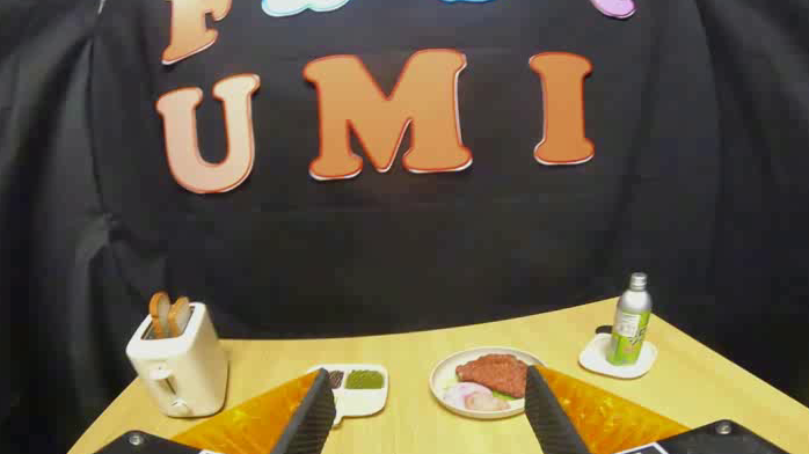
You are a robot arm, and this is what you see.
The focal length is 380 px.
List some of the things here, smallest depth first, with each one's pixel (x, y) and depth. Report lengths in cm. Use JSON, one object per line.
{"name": "white toaster", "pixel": [184, 373], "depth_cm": 44.6}
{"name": "green bottle", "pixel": [633, 309], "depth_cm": 53.1}
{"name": "cooked meat", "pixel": [503, 373], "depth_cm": 57.2}
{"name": "white coaster", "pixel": [592, 357], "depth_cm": 60.7}

